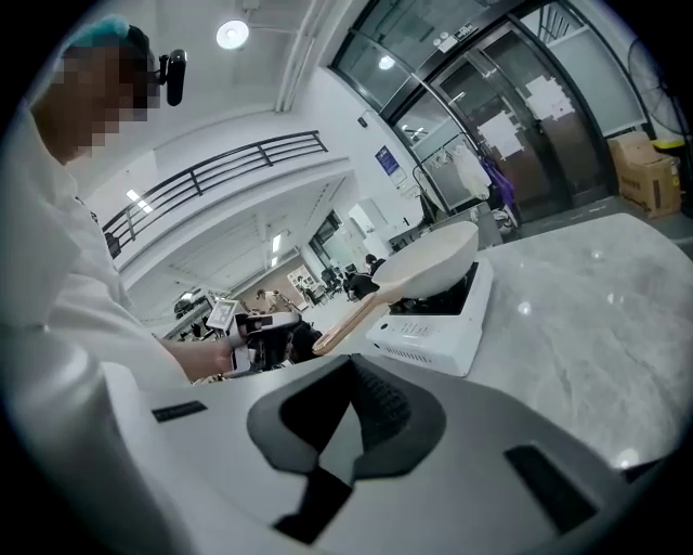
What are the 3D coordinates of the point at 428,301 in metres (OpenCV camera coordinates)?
(0.199, 0.066, 0.389)

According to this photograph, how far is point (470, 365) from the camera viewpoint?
0.243m

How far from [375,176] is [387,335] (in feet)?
10.436

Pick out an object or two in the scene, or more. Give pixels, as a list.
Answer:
- pan (432, 260)

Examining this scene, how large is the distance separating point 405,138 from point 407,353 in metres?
3.325

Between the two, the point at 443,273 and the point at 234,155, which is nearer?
the point at 443,273

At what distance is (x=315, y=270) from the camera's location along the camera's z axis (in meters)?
5.515

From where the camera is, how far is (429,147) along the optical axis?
2.100m

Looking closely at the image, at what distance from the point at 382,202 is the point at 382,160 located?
2.553 ft

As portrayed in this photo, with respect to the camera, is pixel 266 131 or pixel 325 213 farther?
pixel 325 213

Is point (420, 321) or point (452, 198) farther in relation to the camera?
point (452, 198)

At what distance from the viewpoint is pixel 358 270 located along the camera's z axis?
4.224 meters

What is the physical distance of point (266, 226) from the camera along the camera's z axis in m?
3.633

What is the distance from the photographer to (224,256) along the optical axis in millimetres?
3379

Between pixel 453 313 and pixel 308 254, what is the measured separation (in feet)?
18.417

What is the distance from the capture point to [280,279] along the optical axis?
5.158 metres

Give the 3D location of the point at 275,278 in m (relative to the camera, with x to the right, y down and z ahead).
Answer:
(-2.429, 0.076, 5.093)

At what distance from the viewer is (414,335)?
31.6 centimetres
